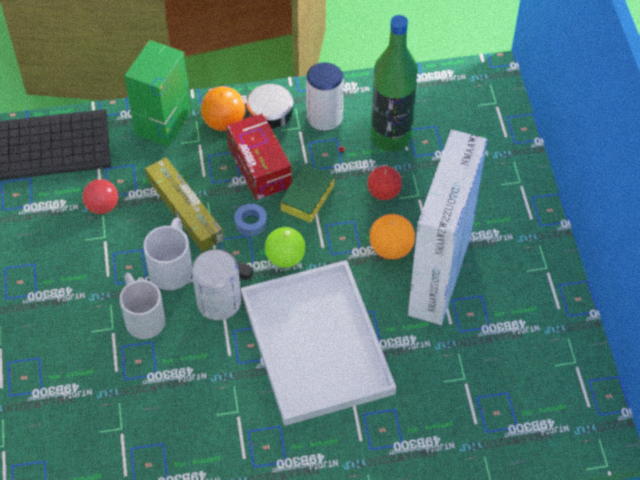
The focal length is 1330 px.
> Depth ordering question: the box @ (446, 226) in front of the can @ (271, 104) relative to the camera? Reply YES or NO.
YES
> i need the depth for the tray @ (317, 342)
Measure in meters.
2.19 m
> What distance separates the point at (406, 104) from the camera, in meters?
2.31 m
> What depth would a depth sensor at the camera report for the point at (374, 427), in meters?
2.11 m
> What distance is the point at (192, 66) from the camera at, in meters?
3.54 m
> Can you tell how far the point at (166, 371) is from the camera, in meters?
2.16 m
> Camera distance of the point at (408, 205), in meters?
2.35 m
